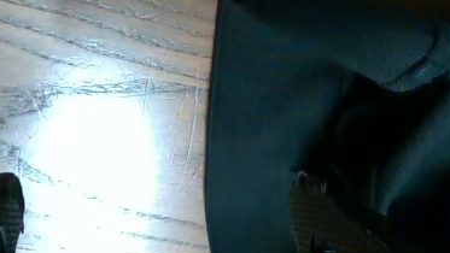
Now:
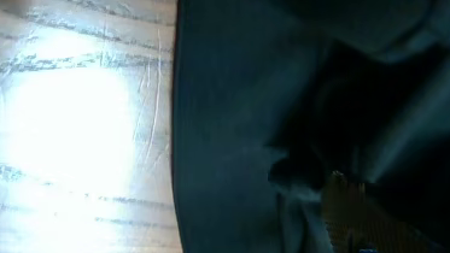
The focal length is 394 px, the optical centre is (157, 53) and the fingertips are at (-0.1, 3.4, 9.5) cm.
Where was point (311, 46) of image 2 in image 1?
[332, 78]
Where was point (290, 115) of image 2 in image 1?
[314, 141]
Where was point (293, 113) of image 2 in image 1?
[317, 139]
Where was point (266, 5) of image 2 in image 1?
[291, 41]
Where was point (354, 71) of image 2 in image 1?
[371, 100]
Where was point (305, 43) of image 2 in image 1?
[327, 76]
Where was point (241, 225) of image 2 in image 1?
[269, 247]
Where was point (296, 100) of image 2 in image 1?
[319, 127]
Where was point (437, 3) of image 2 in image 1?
[439, 40]
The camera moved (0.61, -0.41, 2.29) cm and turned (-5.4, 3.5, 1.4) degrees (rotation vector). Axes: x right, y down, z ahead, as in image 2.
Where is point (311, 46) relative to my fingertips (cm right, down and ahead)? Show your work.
Same point in image 1: (332, 78)
Lens distortion: small
With the camera's turn undone = (332, 78) rotated by (5.4, -3.5, -1.4) degrees = (304, 37)
Disparity in y = 37 - 46 = -9 px, too small to triangulate
Depth by eye ≈ 15.2 cm
Right of the camera = (x - centre x) × depth / focal length = (311 - 157) × 15.2 / 394 = 5.9 cm
Down from the camera = (y - centre y) × depth / focal length = (46 - 53) × 15.2 / 394 = -0.3 cm
From the fingertips = (right, down, depth) - fingertips = (5.9, -0.3, 15.2) - (-0.1, 3.4, 9.5) = (6.0, -3.7, 5.7) cm
Between the fingers? no
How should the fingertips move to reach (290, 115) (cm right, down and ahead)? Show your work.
Same point in image 1: (314, 141)
Lens distortion: small
With the camera's turn undone = (314, 141) rotated by (5.4, -3.5, -1.4) degrees = (286, 98)
Disparity in y = 98 - 115 = -17 px
Pixels from centre = 98 - 53 = 45 px
Depth = (focal length × move down - pixels from centre × move ahead) / disparity = (394 × (-0.41) - 45 × 2.29) / (-17) = (-161.54 - 103.05) / (-17) = -264.59 / (-17) = 15.6 cm
Right of the camera = (x - centre x) × depth / focal length = (290 - 157) × 15.6 / 394 = 5.3 cm
Down from the camera = (y - centre y) × depth / focal length = (115 - 53) × 15.6 / 394 = 2.5 cm
From the fingertips = (right, down, depth) - fingertips = (5.3, 2.5, 15.6) - (-0.1, 3.4, 9.5) = (5.4, -0.9, 6.1) cm
Between the fingers? no
